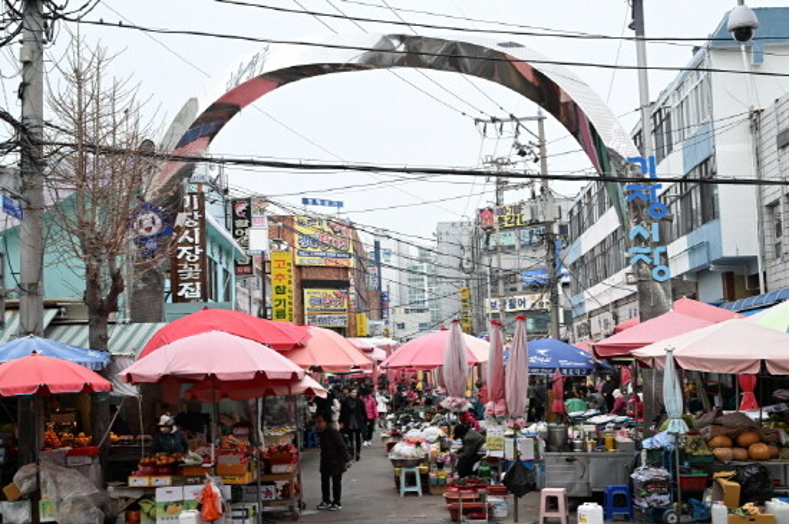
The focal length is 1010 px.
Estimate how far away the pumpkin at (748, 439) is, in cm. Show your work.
Edge pixels: (736, 439), (760, 439)
Physical size ~ 37.2 cm
Apparent size = 760 - 736 = 24 px
Distance from the camera = focal length * physical size / apparent size = 1010 * 37.2 / 24 = 1565.5 cm
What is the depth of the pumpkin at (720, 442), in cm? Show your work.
Edge pixels: (707, 443), (732, 441)
Physical size ~ 38.2 cm
Apparent size = sqrt((732 - 707)**2 + (443 - 441)**2) = 25 px
Distance from the camera = focal length * physical size / apparent size = 1010 * 38.2 / 25 = 1543.3 cm
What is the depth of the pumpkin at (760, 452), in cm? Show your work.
Edge pixels: (747, 451), (773, 451)
Physical size ~ 39.9 cm
Apparent size = 773 - 747 = 26 px
Distance from the camera = focal length * physical size / apparent size = 1010 * 39.9 / 26 = 1550.0 cm
